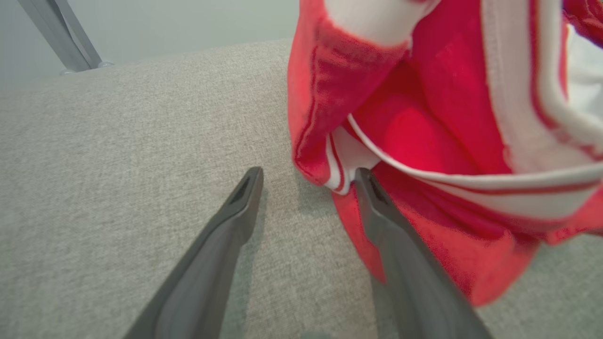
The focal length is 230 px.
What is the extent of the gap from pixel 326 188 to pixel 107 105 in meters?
0.162

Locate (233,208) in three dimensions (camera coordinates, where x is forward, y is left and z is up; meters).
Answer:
(0.078, 0.023, -0.016)

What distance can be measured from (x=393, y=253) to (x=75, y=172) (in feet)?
0.500

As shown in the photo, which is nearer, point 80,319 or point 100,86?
point 80,319

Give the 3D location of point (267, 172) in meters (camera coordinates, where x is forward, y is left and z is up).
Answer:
(0.115, 0.016, -0.005)

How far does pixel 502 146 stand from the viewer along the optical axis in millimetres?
60

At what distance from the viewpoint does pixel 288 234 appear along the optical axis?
9.5 cm

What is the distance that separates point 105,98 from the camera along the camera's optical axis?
16.2 cm

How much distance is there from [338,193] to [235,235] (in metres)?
0.044

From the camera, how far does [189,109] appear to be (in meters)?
0.149

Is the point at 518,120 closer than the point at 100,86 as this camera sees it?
Yes

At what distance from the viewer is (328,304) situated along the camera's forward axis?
0.080m

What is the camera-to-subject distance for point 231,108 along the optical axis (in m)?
0.149

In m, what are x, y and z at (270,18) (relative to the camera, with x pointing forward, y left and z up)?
(0.511, 0.068, 0.324)

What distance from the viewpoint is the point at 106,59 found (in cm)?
45.0

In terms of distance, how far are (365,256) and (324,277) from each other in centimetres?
1.8

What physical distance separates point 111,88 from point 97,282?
155mm

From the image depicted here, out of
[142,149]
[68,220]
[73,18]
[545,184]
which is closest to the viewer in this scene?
[545,184]

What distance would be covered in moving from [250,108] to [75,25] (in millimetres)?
498

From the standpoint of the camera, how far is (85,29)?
402 mm

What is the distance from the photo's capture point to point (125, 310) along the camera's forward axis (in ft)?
0.251

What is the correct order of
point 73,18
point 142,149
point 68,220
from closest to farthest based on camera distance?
1. point 68,220
2. point 142,149
3. point 73,18

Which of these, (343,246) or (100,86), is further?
(100,86)
